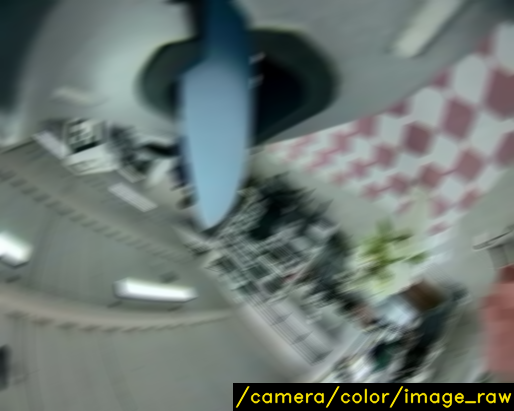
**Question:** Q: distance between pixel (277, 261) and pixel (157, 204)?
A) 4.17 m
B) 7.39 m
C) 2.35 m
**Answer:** A)

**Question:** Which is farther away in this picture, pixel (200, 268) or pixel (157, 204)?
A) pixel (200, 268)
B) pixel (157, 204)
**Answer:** B)

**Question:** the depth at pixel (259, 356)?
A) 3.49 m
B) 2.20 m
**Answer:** B)

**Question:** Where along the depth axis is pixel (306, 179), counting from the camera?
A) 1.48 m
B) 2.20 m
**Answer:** B)

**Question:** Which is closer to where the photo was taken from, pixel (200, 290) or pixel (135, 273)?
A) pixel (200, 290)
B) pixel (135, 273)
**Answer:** B)

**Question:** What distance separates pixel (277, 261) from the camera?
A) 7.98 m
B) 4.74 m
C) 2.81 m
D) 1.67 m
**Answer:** C)

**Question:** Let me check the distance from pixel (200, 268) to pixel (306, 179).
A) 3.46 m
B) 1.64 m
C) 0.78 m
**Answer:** A)

